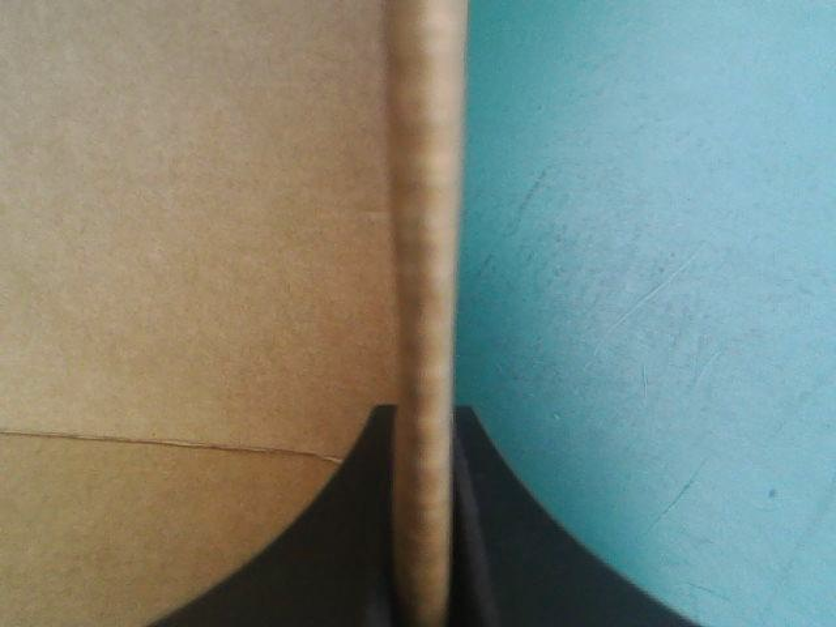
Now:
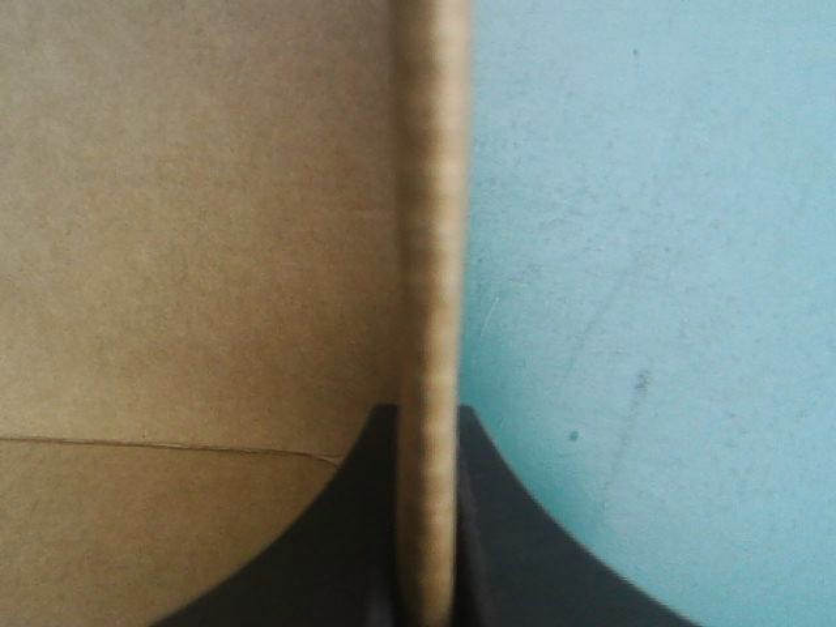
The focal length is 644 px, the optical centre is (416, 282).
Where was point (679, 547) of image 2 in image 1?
out of view
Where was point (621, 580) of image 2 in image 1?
on the gripper
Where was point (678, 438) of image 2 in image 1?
out of view
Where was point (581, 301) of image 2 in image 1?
[804, 368]
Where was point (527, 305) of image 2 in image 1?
[749, 361]
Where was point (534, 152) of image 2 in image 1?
[779, 227]
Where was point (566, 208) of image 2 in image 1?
[801, 281]
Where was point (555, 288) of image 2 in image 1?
[780, 351]
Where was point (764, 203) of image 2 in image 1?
out of view
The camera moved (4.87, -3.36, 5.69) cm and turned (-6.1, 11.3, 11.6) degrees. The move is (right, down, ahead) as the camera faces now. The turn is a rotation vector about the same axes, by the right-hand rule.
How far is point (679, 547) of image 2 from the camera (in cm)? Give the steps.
Match in image 1: out of view, so can't triangulate
Depth by eye ≈ 27.9 cm
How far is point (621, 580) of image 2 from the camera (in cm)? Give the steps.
Match in image 1: it moves with the camera, so can't triangulate
Depth by eye ≈ 6.8 cm
